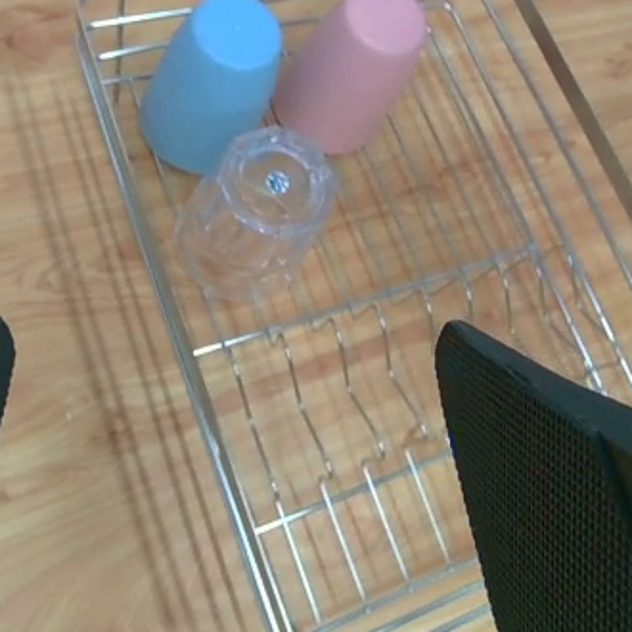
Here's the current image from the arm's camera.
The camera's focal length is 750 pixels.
1. To get the pink cup at pixel column 355, row 64 farther from the gripper, should someone slide it left or right in the camera image?
right
2. Pulling the blue cup at pixel column 213, row 81 to centre it in the picture: is the trailing edge its left or right side?
left
3. Which way, left or right, would the pink cup at pixel column 355, row 64 travel in the picture if someone kicked it straight away from the blue cup at pixel column 213, row 81?
right
